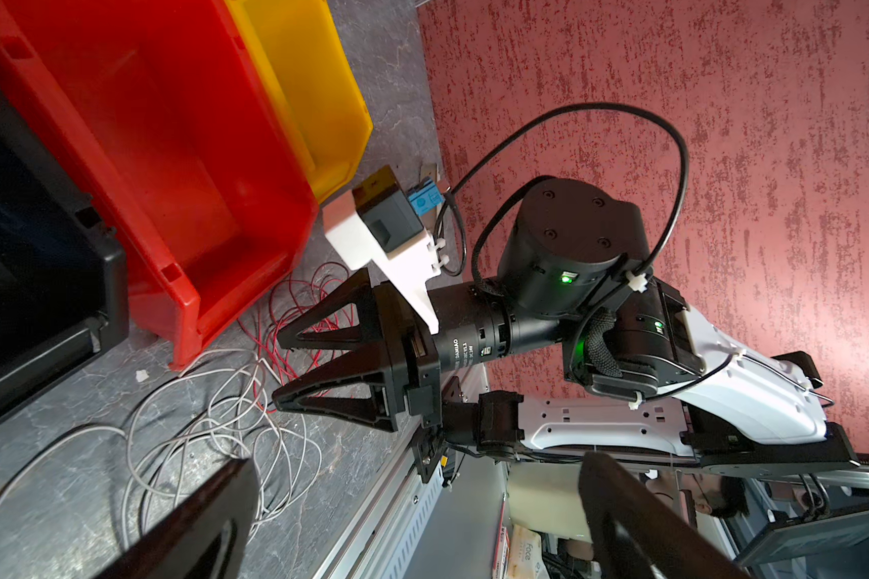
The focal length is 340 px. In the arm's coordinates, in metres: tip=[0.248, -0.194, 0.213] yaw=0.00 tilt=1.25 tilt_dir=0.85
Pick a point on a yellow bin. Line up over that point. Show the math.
Yellow bin: at (278, 8)
Where the gripper would land: (77, 439)
Offset right in the picture ≈ 0.039 m
Offset up in the picture ≈ 0.324 m
Picture right, in the arm's axes = (cos(yaw), sin(yaw)) = (cos(0.00), sin(0.00)) = (1.000, 0.000)
Picture up, in the arm's axes = (-sin(yaw), cos(yaw)) = (0.000, 1.000)
Move = offset right × picture right + offset up × picture up = 0.039 × (1.000, 0.000) + 0.324 × (0.000, 1.000) = (0.039, 0.324) m
Target = tip + move = (0.248, -0.194) + (0.039, 0.324) = (0.287, 0.130) m
Distance to move = √(0.039² + 0.324²) = 0.326 m
Lined up to begin with (within 0.02 m)? 0.326 ≥ 0.02, so no
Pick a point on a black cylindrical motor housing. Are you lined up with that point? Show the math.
Black cylindrical motor housing: at (579, 231)
Where the gripper would land: (77, 439)
Offset right in the picture ≈ 0.101 m
Offset up in the picture ≈ 0.102 m
Picture right, in the arm's axes = (cos(yaw), sin(yaw)) = (cos(0.00), sin(0.00)) = (1.000, 0.000)
Picture up, in the arm's axes = (-sin(yaw), cos(yaw)) = (0.000, 1.000)
Move = offset right × picture right + offset up × picture up = 0.101 × (1.000, 0.000) + 0.102 × (0.000, 1.000) = (0.101, 0.102) m
Target = tip + move = (0.248, -0.194) + (0.101, 0.102) = (0.349, -0.092) m
Distance to move = √(0.101² + 0.102²) = 0.144 m
Lined up (within 0.02 m)? 0.144 ≥ 0.02, so no
